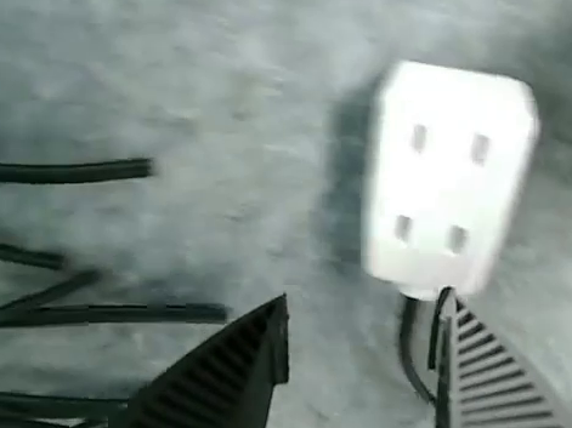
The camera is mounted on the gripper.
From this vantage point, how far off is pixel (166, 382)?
9.8 centimeters
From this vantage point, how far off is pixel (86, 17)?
11.5 centimeters
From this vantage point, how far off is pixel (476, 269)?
13.4 centimeters
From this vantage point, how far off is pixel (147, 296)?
16.0 centimeters
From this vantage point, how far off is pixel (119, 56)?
11.9 centimeters
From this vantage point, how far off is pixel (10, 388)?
18.0 centimeters
